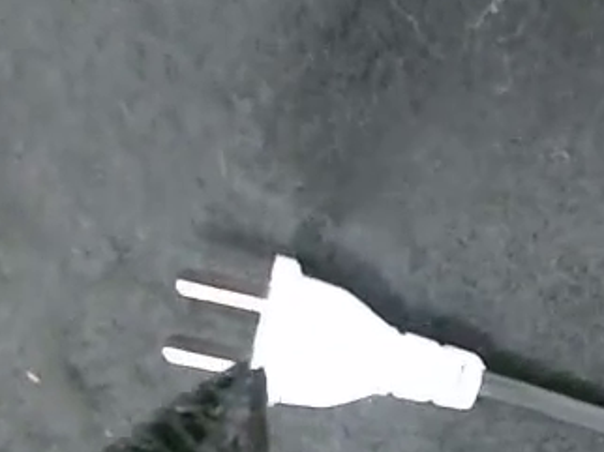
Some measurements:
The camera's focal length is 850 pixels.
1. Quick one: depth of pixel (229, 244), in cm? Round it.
~14 centimeters
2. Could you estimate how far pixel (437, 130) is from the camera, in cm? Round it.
~13 centimeters
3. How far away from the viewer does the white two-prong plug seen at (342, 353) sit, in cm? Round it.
~14 centimeters
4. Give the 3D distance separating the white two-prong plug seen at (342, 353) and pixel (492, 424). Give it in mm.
~32 millimeters
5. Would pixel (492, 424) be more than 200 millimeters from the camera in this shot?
No
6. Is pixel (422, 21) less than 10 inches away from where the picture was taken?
Yes
